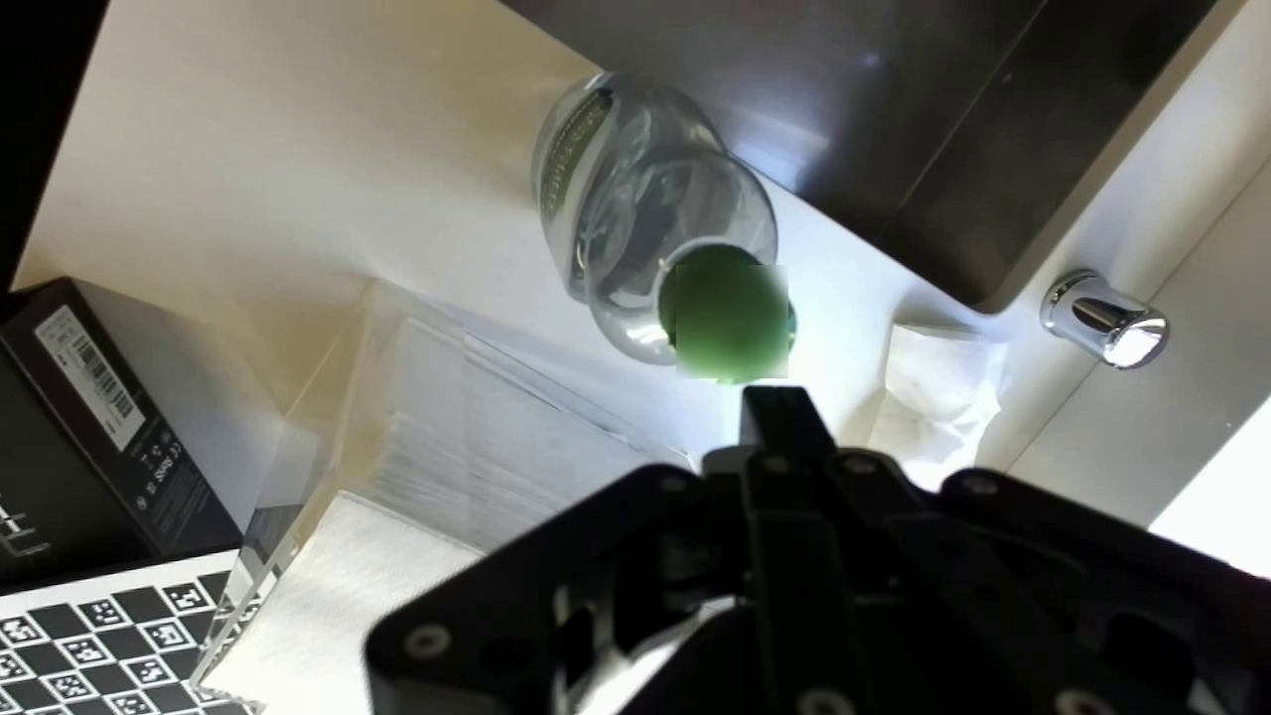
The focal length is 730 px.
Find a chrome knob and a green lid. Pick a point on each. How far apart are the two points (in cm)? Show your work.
Chrome knob: at (1118, 329), depth ≈ 43.2 cm
Green lid: at (726, 314), depth ≈ 17.1 cm
Difference across the image ≈ 26.3 cm
Depth difference = 43.2 − 17.1 = 26.1 cm
Total distance = √(difference across the image² + depth difference²) = √(26.3² + 26.1²) = 37.1 cm
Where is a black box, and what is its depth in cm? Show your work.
Position in the image: (107, 500)
Edges: (67, 278), (121, 564)
Span in the image = √((121 − 67)² + (564 − 278)²) = 291 px
Physical span ≈ 13.3 cm
Depth = focal length × physical span ÷ span in the image = 730 × 13.3 ÷ 291 = 33.4 cm
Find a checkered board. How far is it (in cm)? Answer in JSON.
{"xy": [103, 634], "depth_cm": 33.1}
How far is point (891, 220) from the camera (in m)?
0.611
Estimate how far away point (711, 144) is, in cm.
24.3
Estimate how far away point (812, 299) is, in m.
0.434
